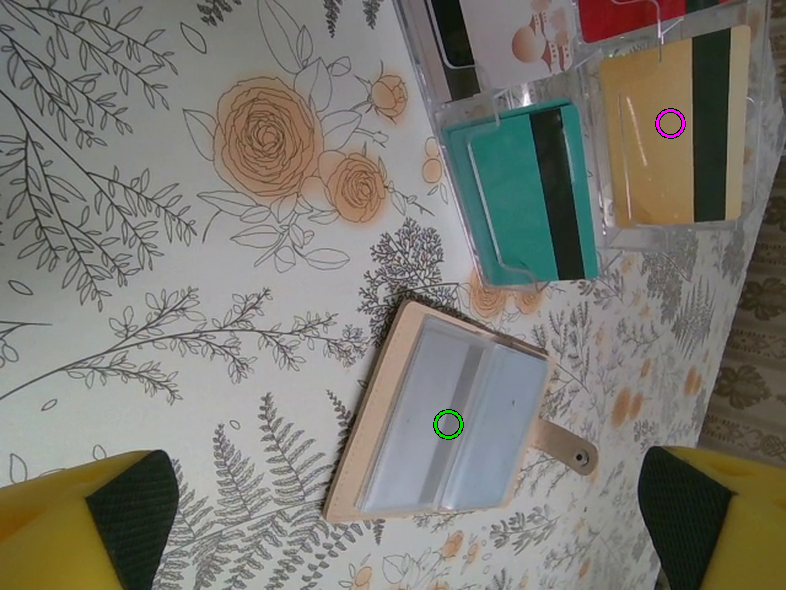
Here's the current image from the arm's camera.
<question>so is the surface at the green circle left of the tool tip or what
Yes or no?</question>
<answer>No.</answer>
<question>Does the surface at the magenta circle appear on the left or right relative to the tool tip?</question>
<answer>Right.</answer>
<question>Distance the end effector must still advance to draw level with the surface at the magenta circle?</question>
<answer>About 15.3 centimeters.</answer>
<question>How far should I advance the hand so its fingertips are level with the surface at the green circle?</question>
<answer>About 12.3 centimeters.</answer>
